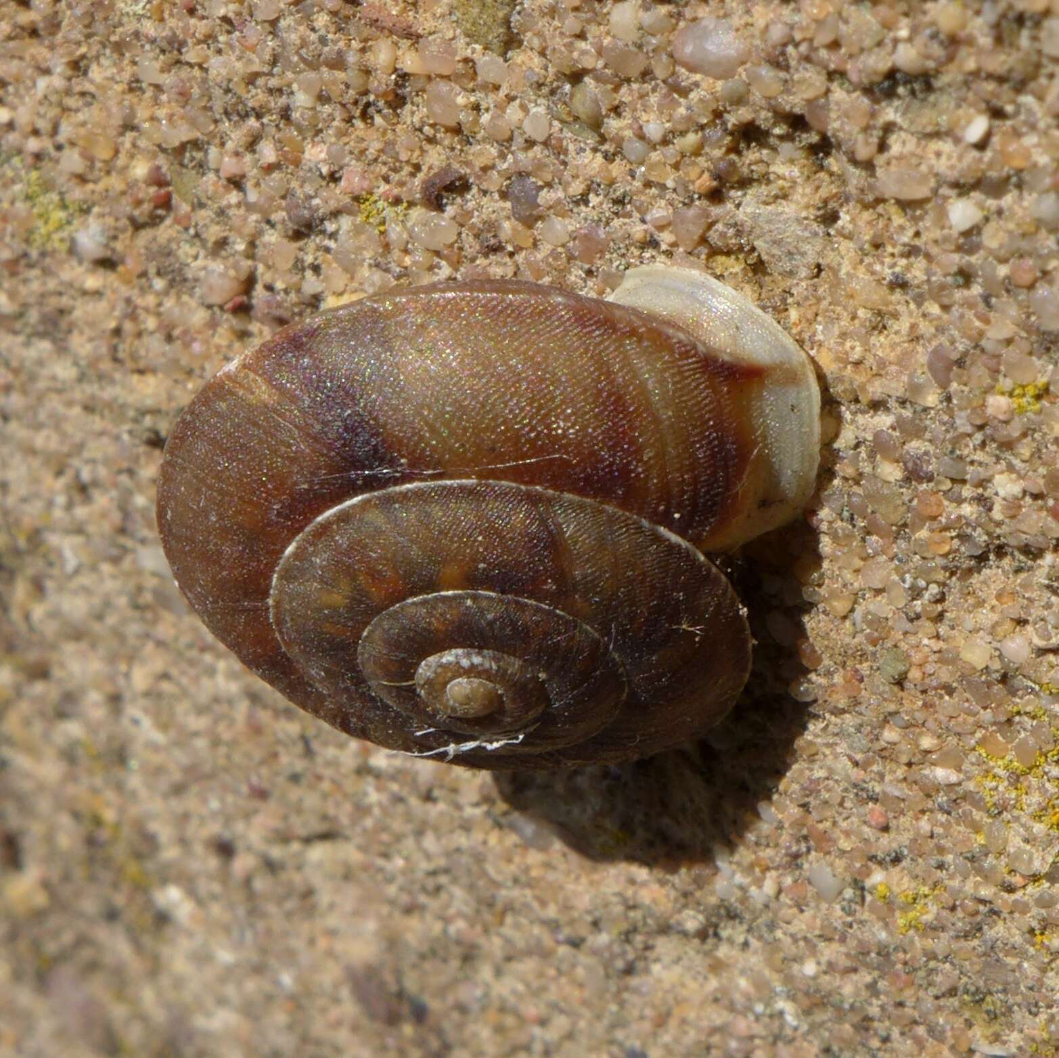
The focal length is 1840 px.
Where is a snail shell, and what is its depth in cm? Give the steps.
Location: (497, 511)
Edges: (168, 553), (815, 468)
Size in pixels = sqrt((815 - 168)**2 + (553 - 468)**2) = 653 px
True size ~ 1.6 cm
Depth = focal length * true size / size in pixels = 1840 * 1.6 / 653 = 4.5 cm
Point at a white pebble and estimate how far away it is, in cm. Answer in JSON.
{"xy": [710, 48], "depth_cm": 4.5}
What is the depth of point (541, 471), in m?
0.04
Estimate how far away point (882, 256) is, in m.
0.05
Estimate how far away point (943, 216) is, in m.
0.04
